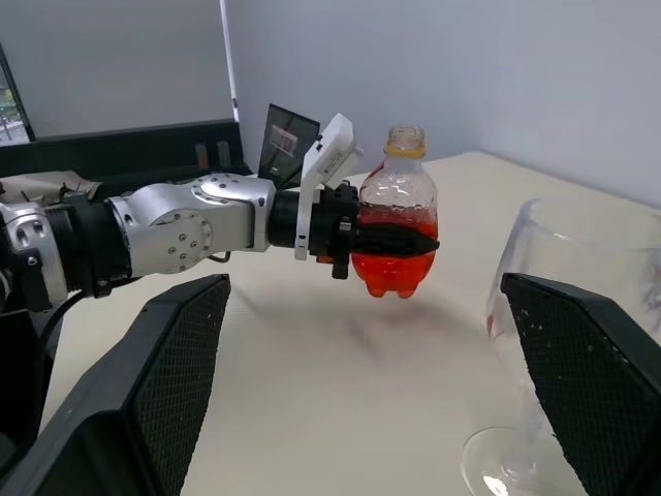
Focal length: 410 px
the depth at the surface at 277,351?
34.3 centimeters

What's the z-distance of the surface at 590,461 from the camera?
7.1 centimeters

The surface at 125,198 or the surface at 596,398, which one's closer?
the surface at 596,398

